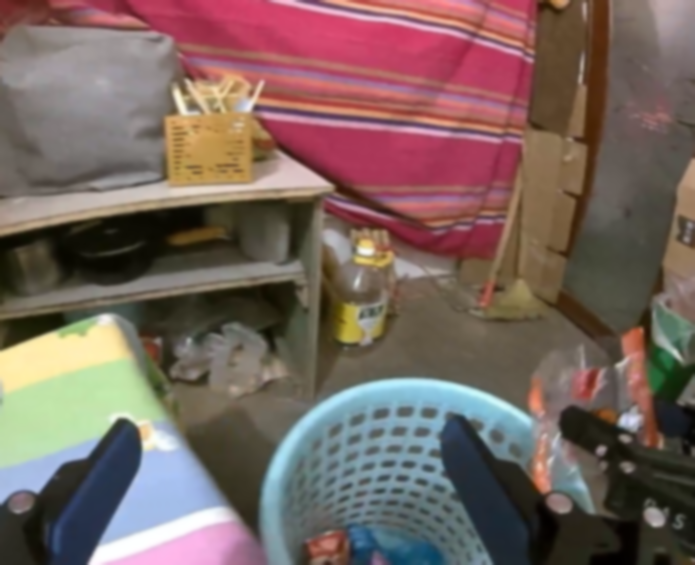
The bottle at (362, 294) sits 107.8 centimetres from the camera.
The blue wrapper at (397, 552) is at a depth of 36.3 centimetres.
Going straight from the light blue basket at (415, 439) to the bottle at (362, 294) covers 74.0 centimetres.
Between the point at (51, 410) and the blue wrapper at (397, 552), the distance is 39.2 centimetres.
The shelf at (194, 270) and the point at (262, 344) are 25.3 centimetres apart.
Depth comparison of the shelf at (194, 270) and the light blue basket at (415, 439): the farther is the shelf.
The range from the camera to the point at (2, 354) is 29.5 centimetres.
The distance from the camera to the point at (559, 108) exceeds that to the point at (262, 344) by 38.1 centimetres.
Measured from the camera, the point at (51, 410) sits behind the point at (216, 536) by 5.7 centimetres.
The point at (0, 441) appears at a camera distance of 21.1 centimetres.
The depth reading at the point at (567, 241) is 143.1 centimetres.
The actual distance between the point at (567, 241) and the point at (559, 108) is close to 54.0 centimetres.
